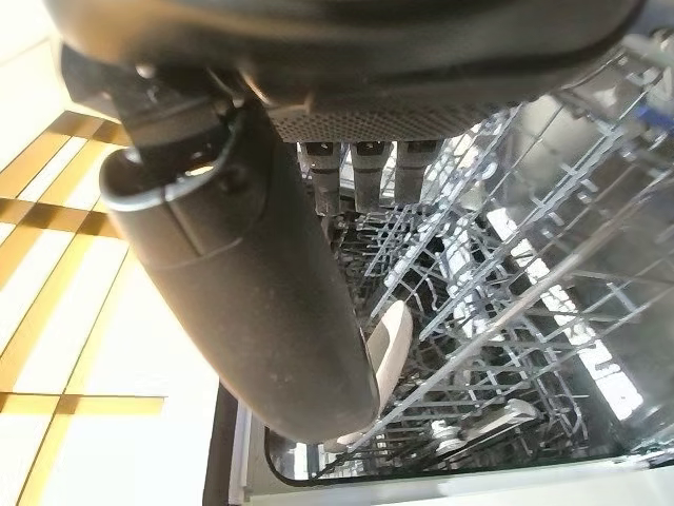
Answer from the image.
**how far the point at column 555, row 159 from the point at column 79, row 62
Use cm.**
Roughly 38.7cm.

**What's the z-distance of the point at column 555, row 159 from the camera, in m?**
The depth is 0.322m.

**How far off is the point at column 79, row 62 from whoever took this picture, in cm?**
The depth is 4.4cm.

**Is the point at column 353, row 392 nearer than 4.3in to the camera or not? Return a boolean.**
true

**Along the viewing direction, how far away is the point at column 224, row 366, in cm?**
6.9cm or so.

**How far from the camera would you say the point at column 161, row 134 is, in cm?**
Around 4.8cm.

